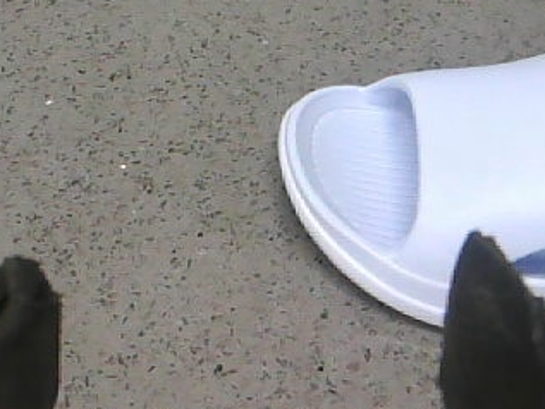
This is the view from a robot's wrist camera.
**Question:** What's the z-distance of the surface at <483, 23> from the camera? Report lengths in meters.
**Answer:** The surface at <483, 23> sits 0.389 m from the camera.

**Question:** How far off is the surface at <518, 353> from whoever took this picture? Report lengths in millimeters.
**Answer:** The depth of the surface at <518, 353> is 98 mm.

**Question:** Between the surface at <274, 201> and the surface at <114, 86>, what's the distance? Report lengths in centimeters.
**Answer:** Going straight from the surface at <274, 201> to the surface at <114, 86> covers 9.1 cm.

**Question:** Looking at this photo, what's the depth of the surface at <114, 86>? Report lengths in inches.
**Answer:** Seen from the camera, the surface at <114, 86> lies at a depth of 14.1 in.

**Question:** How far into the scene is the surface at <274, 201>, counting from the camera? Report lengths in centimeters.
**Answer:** The distance from the camera to the surface at <274, 201> is 32.4 cm.

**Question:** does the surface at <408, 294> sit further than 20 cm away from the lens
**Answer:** Yep

